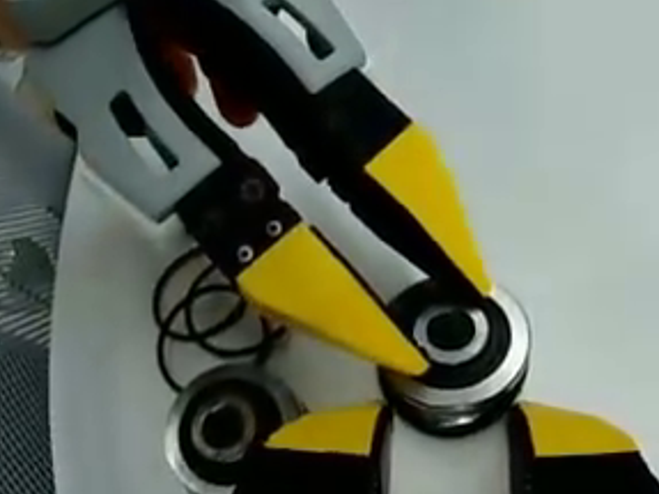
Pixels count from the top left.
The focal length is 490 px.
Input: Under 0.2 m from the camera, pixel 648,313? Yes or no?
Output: yes
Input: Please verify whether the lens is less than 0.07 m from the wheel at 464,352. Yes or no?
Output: no
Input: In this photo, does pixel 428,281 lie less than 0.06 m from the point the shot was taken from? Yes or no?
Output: no
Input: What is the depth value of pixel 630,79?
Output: It's roughly 0.201 m from the lens.
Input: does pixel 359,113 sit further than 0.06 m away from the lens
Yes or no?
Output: yes
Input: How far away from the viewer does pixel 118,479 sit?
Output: Around 0.140 m.
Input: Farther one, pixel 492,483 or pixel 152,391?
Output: Pixel 152,391 is the more distant one.
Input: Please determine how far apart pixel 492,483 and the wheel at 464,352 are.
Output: Looks like 0.038 m.
